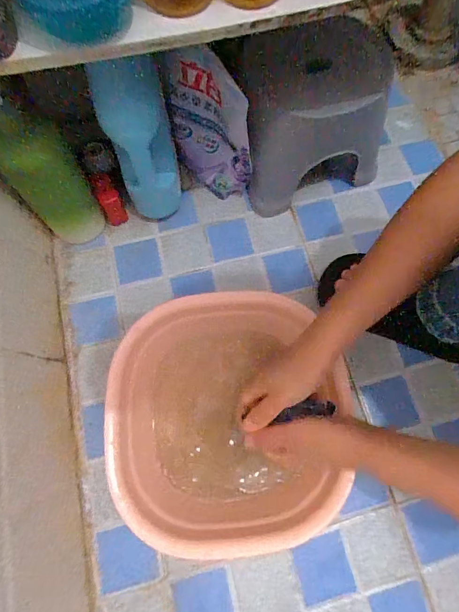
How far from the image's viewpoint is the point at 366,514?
484 millimetres

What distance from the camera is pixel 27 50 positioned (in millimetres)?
269

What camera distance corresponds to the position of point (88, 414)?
20.53 inches

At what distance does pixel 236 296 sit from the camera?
46.2 centimetres

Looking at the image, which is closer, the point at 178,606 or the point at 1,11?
the point at 1,11

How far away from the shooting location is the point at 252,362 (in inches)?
20.23

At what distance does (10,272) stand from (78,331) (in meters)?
0.125

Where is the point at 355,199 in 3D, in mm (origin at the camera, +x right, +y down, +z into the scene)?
(220, -186, 611)

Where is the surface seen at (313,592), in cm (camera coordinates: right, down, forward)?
(10.5, 34.7, 46.8)

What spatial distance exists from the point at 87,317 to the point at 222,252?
22.8 centimetres

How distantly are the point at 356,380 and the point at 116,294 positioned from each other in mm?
380

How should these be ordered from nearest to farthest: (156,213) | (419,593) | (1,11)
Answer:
1. (1,11)
2. (419,593)
3. (156,213)

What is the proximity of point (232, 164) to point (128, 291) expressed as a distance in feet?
0.825

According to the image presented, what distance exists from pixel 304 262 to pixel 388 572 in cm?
42.2

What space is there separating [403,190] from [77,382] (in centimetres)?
61.1

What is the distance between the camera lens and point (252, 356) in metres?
0.511

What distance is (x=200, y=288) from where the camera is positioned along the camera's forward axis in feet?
1.862

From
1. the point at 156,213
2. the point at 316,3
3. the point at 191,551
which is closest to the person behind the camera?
the point at 316,3

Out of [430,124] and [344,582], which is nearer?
[344,582]

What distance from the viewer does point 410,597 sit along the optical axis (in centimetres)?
46.1

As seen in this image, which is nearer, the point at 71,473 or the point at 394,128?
the point at 71,473

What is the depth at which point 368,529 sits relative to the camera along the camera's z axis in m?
0.480

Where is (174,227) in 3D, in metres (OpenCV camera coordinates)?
(-0.089, -0.131, 0.592)
